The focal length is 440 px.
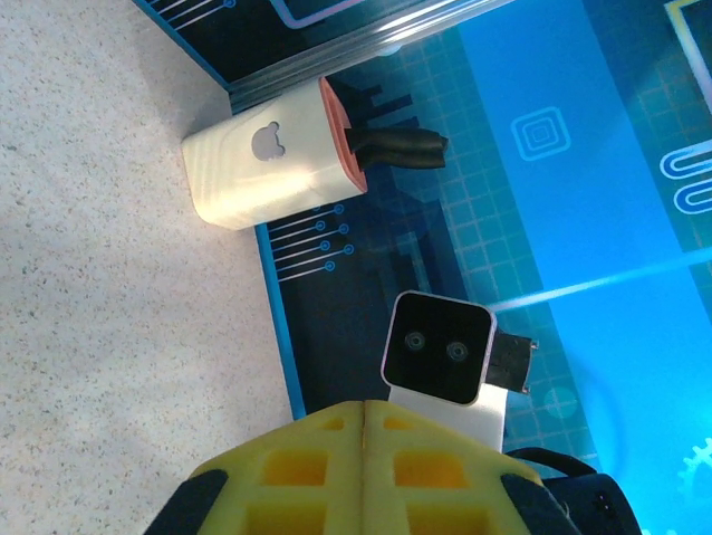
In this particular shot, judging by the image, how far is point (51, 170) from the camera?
35.5cm

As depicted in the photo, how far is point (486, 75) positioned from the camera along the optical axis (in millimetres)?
718

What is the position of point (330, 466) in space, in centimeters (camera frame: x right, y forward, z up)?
(-0.4, 6.7, -3.1)

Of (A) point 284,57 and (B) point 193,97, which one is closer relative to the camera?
(B) point 193,97

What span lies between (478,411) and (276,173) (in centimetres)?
41.5

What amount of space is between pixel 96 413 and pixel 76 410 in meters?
0.018

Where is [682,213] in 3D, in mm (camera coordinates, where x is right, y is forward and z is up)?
(465, 611, 76)

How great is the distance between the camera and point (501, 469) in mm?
64

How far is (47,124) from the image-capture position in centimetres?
36.3

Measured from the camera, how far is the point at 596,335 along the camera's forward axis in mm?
619

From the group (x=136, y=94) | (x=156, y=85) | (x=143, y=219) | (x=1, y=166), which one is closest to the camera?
(x=1, y=166)

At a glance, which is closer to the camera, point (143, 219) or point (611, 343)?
point (143, 219)

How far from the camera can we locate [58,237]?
0.343m

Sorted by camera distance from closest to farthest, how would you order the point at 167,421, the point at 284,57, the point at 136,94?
the point at 167,421
the point at 136,94
the point at 284,57

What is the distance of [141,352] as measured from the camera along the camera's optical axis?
394mm

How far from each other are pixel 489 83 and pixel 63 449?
2.409 ft

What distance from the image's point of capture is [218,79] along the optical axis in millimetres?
751

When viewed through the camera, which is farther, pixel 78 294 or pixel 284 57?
pixel 284 57

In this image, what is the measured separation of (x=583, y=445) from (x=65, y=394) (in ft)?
2.054

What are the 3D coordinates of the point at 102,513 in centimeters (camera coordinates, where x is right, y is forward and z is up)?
(-18.4, 31.2, -17.8)

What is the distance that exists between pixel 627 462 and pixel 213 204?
2.143ft

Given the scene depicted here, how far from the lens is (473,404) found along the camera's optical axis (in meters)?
0.176

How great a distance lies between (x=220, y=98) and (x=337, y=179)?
0.344 metres
